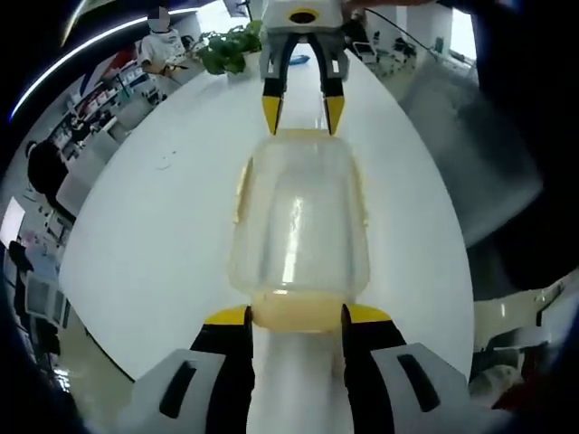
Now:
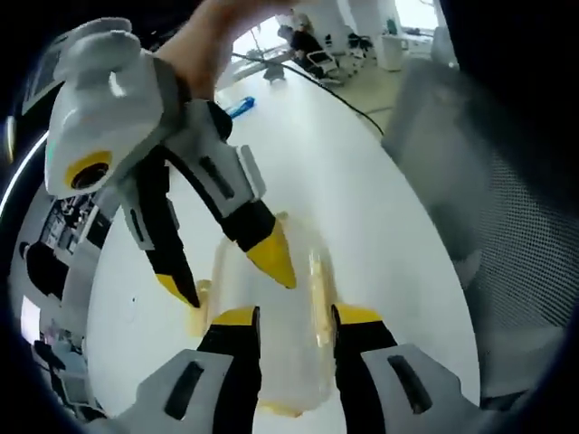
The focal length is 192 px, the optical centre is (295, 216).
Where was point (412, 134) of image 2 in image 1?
[418, 101]
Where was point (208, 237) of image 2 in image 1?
hidden
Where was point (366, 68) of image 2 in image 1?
[403, 72]
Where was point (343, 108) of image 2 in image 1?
[378, 81]
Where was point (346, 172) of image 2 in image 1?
[374, 106]
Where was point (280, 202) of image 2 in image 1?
hidden
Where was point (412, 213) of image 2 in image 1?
[409, 130]
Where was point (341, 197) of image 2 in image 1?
[370, 113]
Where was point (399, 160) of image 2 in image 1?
[407, 116]
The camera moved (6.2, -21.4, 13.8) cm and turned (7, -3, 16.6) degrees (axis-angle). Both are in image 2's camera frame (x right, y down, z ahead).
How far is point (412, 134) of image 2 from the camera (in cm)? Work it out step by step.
Same point in image 1: (418, 101)
Lens distortion: too large to triangulate
Depth ~ 25.7 cm
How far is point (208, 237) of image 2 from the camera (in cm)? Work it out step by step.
Same point in image 1: hidden, so can't triangulate
Depth ~ 31.6 cm
